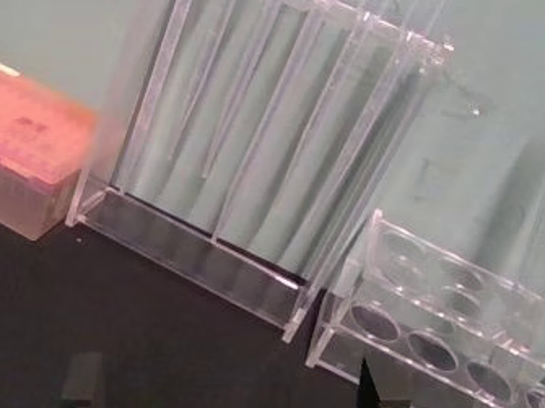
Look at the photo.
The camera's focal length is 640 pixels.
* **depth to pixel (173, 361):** 0.324 meters
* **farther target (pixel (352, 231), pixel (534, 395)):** Pixel (534, 395)
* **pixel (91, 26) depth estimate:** 0.401 meters
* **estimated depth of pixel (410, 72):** 0.326 meters
